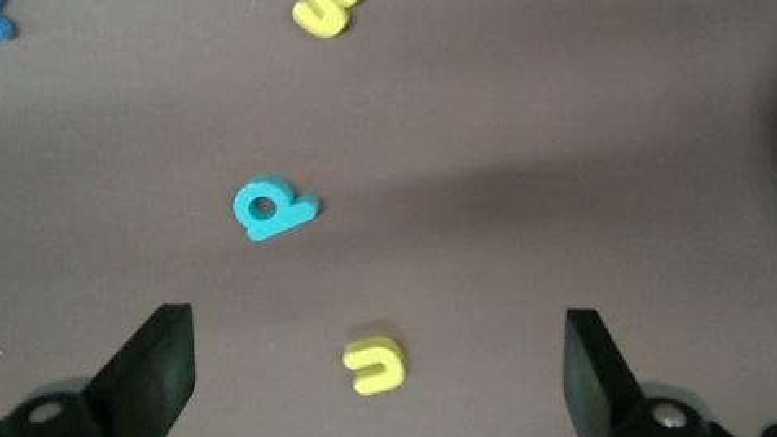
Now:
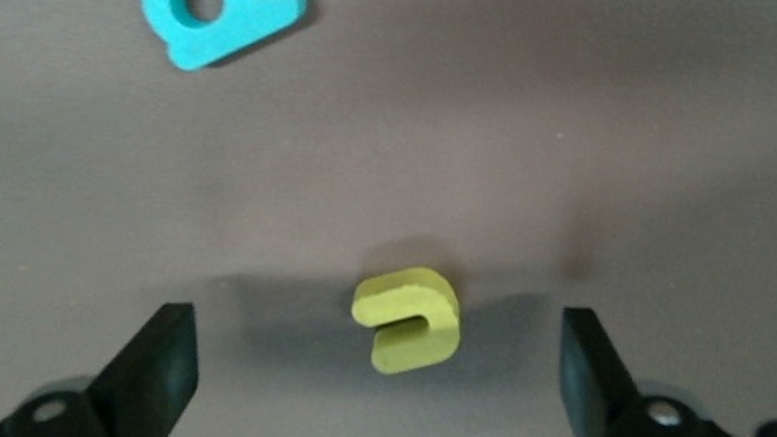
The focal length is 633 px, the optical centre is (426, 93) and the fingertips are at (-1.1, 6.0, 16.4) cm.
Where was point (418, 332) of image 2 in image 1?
[381, 371]
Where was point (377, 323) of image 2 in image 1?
[357, 367]
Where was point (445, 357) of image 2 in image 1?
[397, 384]
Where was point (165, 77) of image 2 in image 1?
[242, 240]
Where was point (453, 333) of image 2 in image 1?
[401, 372]
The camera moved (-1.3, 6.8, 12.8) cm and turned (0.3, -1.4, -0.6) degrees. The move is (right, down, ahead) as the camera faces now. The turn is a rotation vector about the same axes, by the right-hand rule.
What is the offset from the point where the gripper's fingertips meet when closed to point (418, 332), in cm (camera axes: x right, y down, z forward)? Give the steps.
Same point in image 1: (381, 371)
Lens distortion: too large to triangulate
Depth by eye ≈ 15.4 cm
Right of the camera = (x − centre x) × depth ÷ focal length = (418 − 426) × 15.4 ÷ 633 = -0.2 cm
Down from the camera = (y − centre y) × depth ÷ focal length = (332 − 93) × 15.4 ÷ 633 = 5.8 cm
Offset = (right, down, depth) − fingertips = (-0.2, 5.8, 15.4) − (-1.1, 6.0, 16.4) = (0.9, -0.2, -1.0) cm
Would closing now pinch that exact spot? yes
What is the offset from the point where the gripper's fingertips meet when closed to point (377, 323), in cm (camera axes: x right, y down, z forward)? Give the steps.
Same point in image 1: (357, 367)
Lens distortion: small
Without the rotation = (357, 367) rotated by (-0.3, 1.4, 0.6) degrees = (370, 370)
Shift in y = 370 − 323 = 47 px
Pixels from centre = 370 − 93 = 277 px
Depth = (focal length × move down − pixels from centre × move ahead) ÷ shift = (633 × 6.8 − 277 × 12.8) ÷ 47 = (4304.4 − 3545.6) ÷ 47 = 758.8 ÷ 47 = 16.1 cm
Right of the camera = (x − centre x) × depth ÷ focal length = (377 − 426) × 16.1 ÷ 633 = -1.2 cm
Down from the camera = (y − centre y) × depth ÷ focal length = (323 − 93) × 16.1 ÷ 633 = 5.8 cm
Offset = (right, down, depth) − fingertips = (-1.2, 5.8, 16.1) − (-1.1, 6.0, 16.4) = (-0.1, -0.2, -0.3) cm
Would closing now pinch that exact spot? yes
